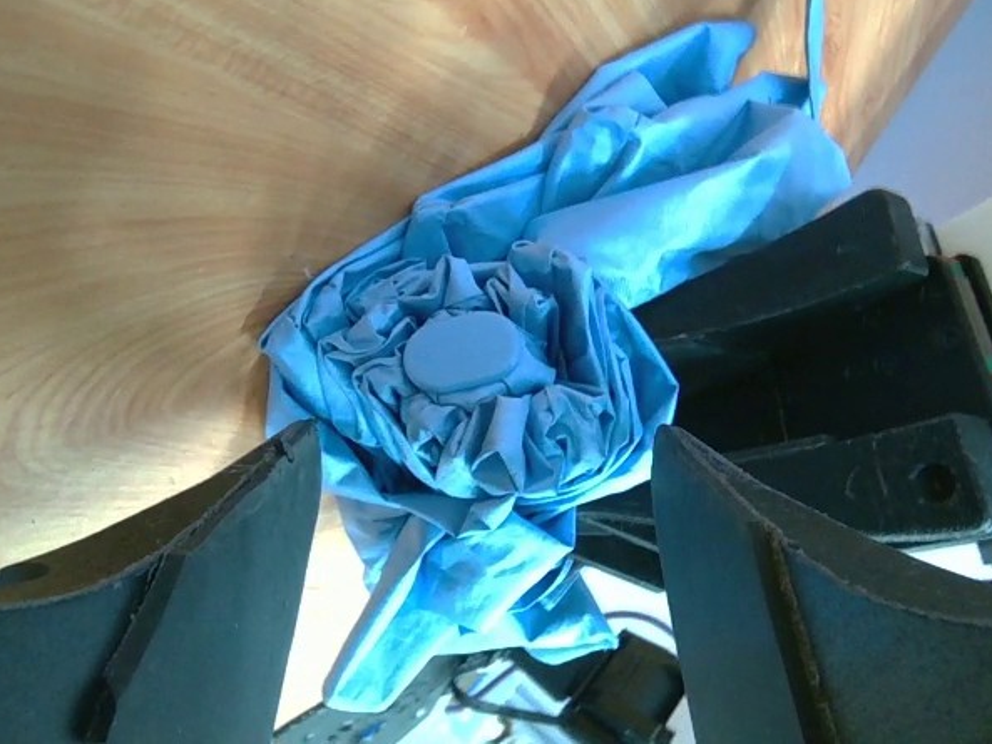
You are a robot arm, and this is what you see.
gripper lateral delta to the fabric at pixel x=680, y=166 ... 5.2 cm right
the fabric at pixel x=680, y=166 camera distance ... 19.5 cm
